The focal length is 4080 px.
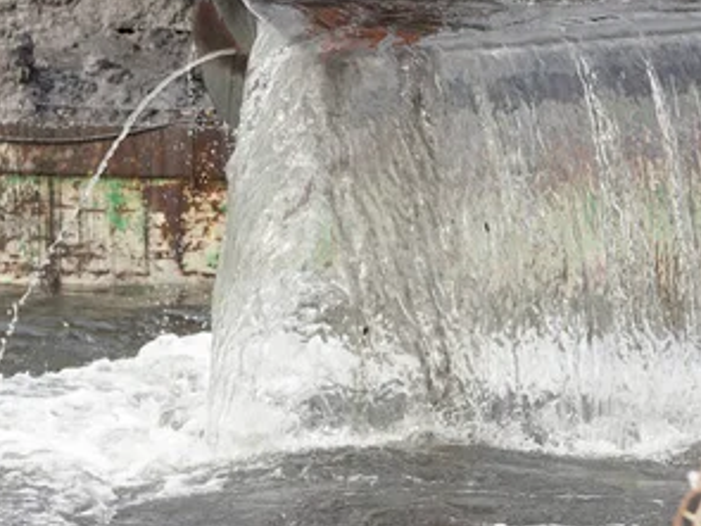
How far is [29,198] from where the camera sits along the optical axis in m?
19.9

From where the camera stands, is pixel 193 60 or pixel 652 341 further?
pixel 193 60

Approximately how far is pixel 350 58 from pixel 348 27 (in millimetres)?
780

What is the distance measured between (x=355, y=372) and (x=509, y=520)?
217cm

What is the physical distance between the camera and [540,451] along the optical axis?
49.9ft

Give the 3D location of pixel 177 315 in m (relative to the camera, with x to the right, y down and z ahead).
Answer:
(-0.81, 0.25, 19.11)

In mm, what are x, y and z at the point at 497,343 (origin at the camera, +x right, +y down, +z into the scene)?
(574, 315, 15898)

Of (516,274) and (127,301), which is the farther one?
(127,301)

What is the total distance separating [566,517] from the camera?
536 inches

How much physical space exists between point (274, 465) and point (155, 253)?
5.28 metres

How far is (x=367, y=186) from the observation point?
51.8ft

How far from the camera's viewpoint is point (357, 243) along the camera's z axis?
15748 mm

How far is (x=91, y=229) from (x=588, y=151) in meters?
4.37

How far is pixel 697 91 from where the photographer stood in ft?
54.1

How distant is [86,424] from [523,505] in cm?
262

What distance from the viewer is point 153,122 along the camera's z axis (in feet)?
66.8

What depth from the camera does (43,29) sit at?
73.5ft

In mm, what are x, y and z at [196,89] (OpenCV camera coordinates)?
(-804, -903, 21207)

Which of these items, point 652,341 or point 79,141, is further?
point 79,141

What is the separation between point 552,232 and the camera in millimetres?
16038

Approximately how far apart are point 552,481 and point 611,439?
1.20 meters
